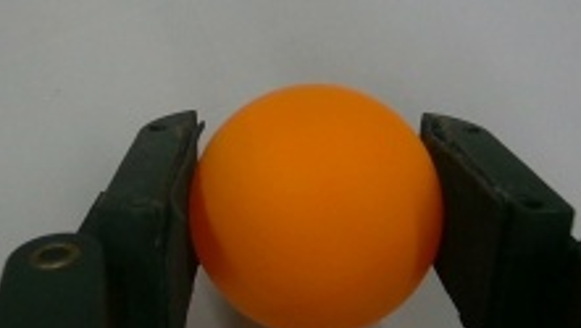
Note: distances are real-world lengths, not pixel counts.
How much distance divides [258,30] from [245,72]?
0.01 meters

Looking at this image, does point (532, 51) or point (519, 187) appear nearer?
point (519, 187)

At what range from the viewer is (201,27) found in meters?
0.15

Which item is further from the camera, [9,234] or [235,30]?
[235,30]

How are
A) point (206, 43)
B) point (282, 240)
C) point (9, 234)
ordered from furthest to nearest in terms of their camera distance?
point (206, 43), point (9, 234), point (282, 240)

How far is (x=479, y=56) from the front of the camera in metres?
0.16

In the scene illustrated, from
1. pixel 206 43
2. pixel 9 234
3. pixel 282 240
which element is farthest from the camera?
pixel 206 43

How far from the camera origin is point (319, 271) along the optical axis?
6.8cm

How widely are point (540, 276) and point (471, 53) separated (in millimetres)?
92

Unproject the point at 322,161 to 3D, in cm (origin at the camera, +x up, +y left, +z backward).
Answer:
(0.0, -0.4, -6.8)

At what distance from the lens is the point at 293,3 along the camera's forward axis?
0.15m

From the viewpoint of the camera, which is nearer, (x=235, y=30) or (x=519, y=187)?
(x=519, y=187)

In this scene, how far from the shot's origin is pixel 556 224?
0.07 metres

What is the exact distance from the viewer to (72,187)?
0.429 ft

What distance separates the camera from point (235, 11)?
15.2 centimetres

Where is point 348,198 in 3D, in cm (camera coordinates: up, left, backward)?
(-0.4, -0.7, -6.8)

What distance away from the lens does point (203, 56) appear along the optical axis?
5.76 inches

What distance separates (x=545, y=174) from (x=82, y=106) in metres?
0.12

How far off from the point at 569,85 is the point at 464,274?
3.68 inches

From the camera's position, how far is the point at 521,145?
0.15m

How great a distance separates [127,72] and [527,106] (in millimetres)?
104

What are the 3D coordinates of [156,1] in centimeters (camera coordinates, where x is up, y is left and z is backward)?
(4.4, 3.6, -15.0)
